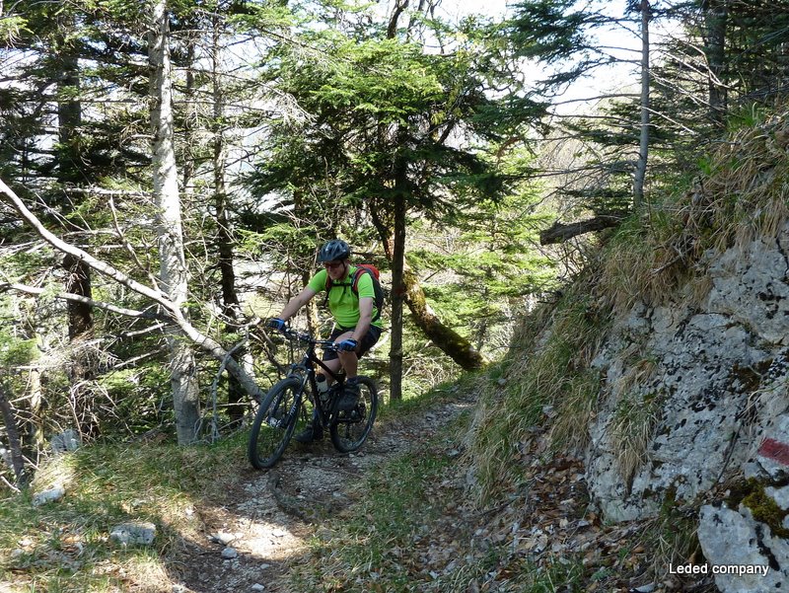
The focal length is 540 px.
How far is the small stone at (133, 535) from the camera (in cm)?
445.7
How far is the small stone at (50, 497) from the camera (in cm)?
483.4
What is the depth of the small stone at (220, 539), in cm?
510.5
